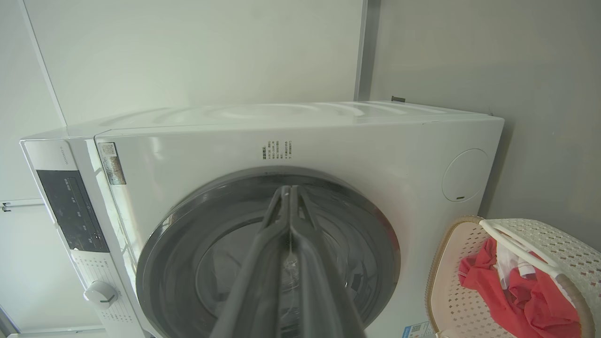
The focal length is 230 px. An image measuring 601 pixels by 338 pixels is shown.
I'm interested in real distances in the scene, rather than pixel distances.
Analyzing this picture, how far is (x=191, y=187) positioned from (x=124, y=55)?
0.721m

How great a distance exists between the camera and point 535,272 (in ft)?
0.999

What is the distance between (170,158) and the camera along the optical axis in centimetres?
35.2

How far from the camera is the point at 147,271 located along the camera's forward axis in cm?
38.4

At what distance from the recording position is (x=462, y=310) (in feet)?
1.566

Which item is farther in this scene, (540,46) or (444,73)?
(444,73)

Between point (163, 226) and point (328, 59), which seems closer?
point (163, 226)

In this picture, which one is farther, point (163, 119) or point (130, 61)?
point (130, 61)

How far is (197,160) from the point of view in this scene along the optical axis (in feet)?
1.176

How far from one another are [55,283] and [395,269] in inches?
54.33

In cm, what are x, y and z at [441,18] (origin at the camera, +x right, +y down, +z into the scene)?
(36.5, -44.1, 58.3)

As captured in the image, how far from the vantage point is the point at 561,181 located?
0.354m

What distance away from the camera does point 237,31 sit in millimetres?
792

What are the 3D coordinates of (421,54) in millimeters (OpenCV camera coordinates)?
(352, -390, 666)

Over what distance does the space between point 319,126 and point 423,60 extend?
0.517 metres

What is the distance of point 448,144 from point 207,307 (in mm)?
563

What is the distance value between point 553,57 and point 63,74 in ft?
4.241

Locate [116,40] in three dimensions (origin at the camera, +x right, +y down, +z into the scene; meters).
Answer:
(-0.613, -0.486, 0.734)

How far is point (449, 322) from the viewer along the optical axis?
1.559 feet

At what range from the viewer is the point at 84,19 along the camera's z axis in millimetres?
696

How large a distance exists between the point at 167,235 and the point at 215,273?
0.438 feet

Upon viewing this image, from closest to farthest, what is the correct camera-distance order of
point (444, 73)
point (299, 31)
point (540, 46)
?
point (540, 46)
point (444, 73)
point (299, 31)

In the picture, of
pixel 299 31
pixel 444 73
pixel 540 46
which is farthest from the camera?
pixel 299 31
